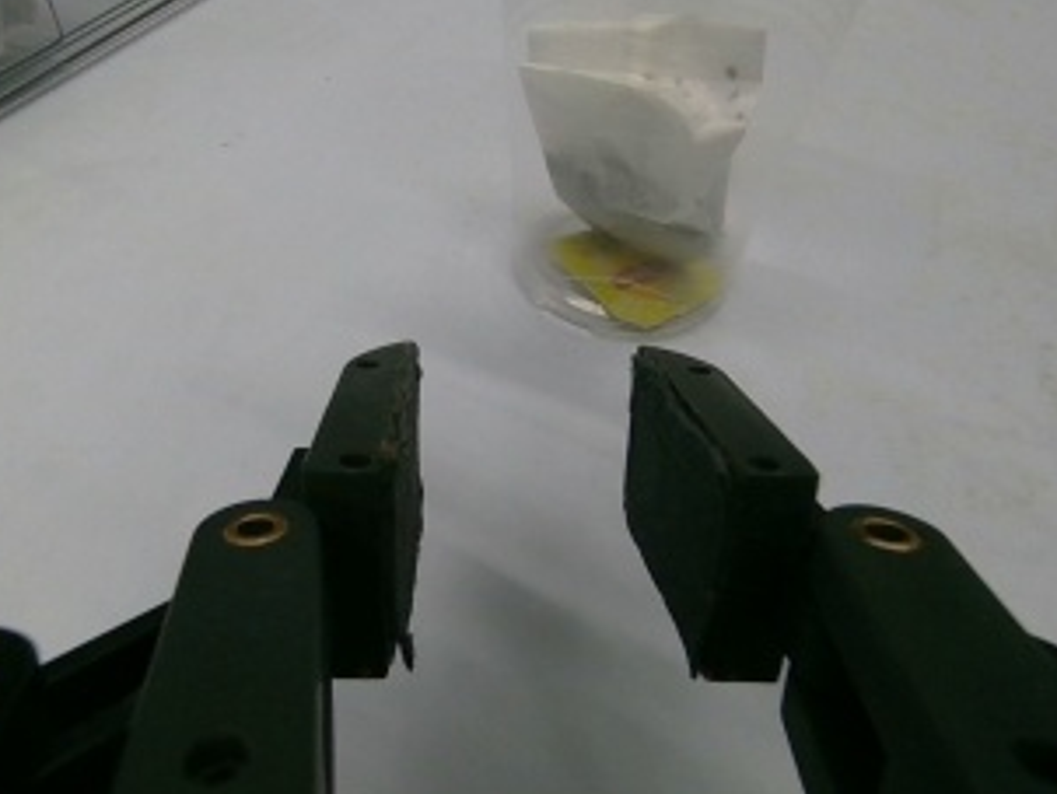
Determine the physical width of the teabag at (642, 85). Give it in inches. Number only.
1.5

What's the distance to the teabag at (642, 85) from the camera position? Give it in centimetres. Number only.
12.5

